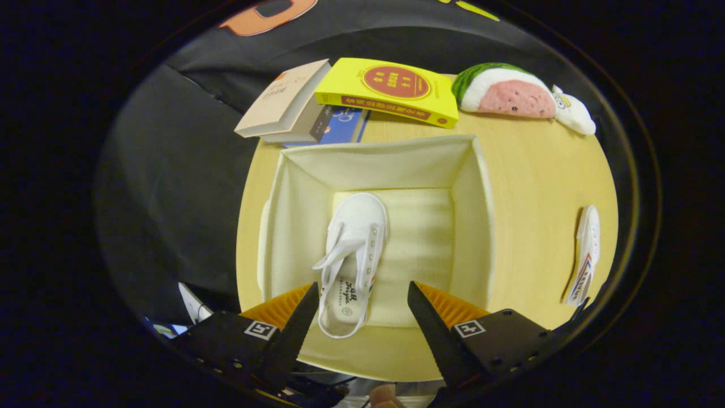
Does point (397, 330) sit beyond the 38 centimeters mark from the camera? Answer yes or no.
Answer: no
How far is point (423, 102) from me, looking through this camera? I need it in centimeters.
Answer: approx. 26.0 centimeters
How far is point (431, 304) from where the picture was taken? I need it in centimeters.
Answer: approx. 10.1 centimeters
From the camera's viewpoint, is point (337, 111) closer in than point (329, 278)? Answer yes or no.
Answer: no
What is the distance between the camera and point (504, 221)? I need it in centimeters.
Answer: approx. 23.6 centimeters
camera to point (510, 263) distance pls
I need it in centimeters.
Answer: approx. 21.5 centimeters
